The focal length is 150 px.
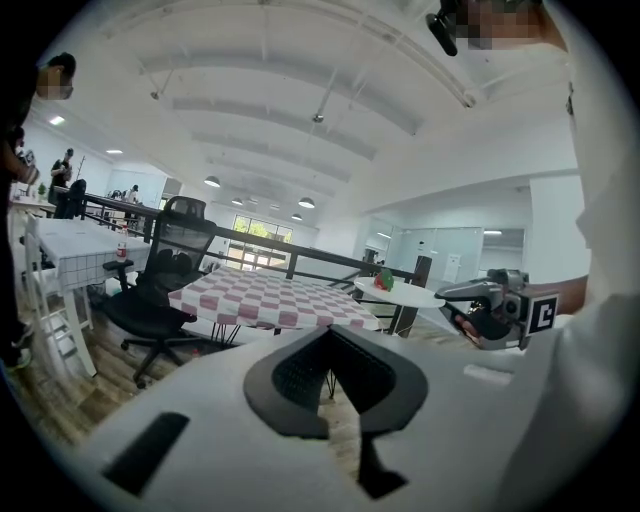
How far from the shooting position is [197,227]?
0.979m

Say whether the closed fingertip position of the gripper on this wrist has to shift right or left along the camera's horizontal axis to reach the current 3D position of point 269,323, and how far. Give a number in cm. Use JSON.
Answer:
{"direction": "left", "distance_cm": 27.0}

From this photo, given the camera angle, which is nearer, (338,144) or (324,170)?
(338,144)

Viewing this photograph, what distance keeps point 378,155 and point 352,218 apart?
204.0cm

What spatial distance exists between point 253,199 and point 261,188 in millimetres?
701

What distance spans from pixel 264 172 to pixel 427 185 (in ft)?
17.950

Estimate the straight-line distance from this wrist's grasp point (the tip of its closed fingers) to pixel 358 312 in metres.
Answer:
0.914

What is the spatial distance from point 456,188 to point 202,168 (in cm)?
790.4

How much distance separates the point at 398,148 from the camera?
109.93 inches

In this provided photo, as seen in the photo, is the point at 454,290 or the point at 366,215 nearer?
the point at 454,290

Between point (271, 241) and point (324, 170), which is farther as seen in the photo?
point (324, 170)

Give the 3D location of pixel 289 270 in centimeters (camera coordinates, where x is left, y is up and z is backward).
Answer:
(33.0, -14.2, -140.5)

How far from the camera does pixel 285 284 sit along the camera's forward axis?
114.9 cm

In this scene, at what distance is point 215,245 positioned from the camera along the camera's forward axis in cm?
647.2

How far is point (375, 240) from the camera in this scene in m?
5.033

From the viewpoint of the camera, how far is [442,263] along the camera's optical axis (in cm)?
350.6

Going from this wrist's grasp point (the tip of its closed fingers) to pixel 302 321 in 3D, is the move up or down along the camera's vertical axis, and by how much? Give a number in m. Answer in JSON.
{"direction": "down", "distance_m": 0.275}

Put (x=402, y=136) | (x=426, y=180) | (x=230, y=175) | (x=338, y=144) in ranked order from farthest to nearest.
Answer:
1. (x=230, y=175)
2. (x=338, y=144)
3. (x=402, y=136)
4. (x=426, y=180)

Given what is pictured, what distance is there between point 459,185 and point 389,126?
6.878ft

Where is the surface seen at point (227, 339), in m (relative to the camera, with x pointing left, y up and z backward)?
(0.912, -0.792, -1.177)

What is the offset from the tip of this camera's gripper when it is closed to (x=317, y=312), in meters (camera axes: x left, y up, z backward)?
(0.046, -0.258, -0.687)

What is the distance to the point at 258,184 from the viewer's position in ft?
19.395

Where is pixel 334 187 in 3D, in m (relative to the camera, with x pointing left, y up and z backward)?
(-0.398, 2.718, -5.734)

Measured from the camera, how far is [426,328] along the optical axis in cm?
292.2

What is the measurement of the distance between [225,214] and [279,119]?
515.5cm

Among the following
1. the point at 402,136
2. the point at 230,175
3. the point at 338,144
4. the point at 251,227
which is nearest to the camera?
the point at 402,136

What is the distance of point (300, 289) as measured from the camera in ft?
3.739
